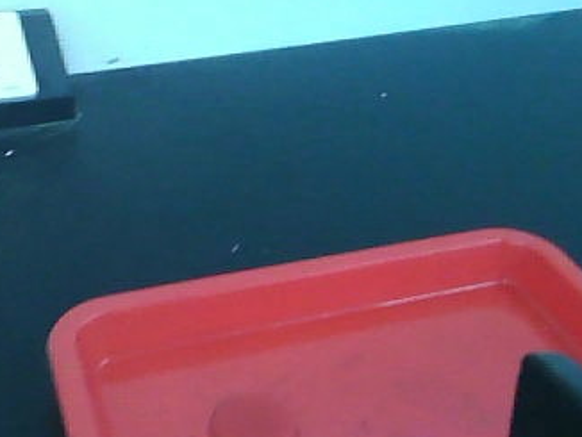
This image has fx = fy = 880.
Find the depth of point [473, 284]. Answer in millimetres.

589 millimetres

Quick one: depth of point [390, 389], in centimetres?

50.9 centimetres

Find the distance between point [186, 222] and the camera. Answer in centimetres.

63.7 centimetres

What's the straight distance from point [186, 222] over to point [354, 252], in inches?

5.5 inches

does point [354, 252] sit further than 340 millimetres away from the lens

Yes

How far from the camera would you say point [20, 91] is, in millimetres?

722 millimetres

